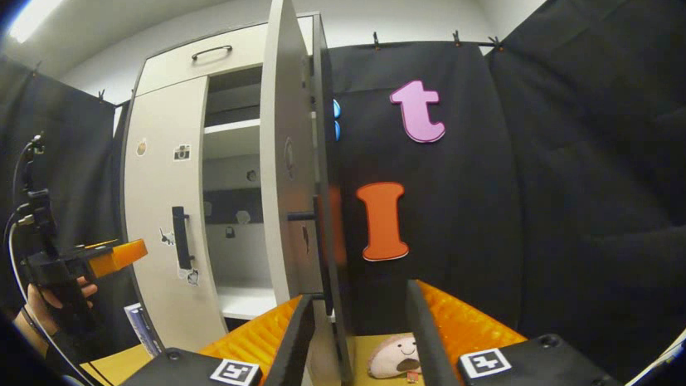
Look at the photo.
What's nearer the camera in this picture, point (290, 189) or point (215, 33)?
It's point (290, 189).
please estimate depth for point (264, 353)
Around 0.086 m.
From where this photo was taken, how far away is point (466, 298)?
About 0.762 m from the camera.
